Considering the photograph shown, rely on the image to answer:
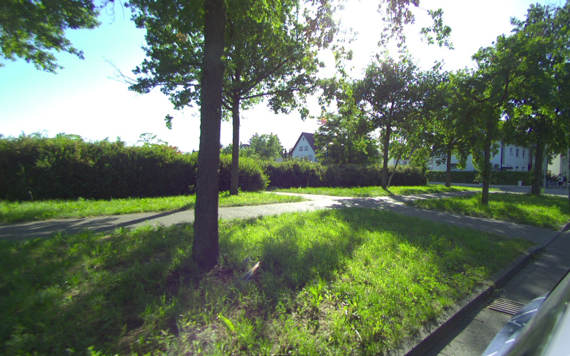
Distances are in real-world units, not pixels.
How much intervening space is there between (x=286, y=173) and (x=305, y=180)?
204 cm

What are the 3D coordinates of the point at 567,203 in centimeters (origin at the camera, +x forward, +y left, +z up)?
(1314, -1279, -123)

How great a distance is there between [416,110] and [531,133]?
7081mm

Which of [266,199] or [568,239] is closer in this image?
[568,239]

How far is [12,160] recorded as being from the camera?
1098cm

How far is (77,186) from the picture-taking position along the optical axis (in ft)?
38.4

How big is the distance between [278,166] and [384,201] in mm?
13416

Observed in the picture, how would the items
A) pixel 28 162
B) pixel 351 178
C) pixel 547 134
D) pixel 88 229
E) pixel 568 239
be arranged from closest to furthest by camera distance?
pixel 88 229 → pixel 568 239 → pixel 28 162 → pixel 547 134 → pixel 351 178

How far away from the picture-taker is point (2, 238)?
4976mm

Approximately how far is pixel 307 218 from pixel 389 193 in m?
10.9

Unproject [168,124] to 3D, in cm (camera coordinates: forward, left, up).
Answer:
(1274, 486, 207)

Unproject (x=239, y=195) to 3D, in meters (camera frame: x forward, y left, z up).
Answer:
(11.88, 1.69, -0.83)

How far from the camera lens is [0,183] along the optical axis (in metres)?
10.4

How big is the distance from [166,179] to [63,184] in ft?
12.5

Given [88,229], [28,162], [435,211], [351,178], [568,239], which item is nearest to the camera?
[88,229]

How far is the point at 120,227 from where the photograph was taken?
6.17 meters

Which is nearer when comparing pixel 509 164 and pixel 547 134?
pixel 547 134

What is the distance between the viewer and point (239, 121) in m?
12.9

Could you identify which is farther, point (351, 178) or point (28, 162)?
point (351, 178)

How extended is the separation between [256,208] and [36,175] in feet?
28.7

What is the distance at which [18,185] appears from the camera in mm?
10554

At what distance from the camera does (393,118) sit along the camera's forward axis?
58.5 ft

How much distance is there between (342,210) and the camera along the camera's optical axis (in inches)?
355
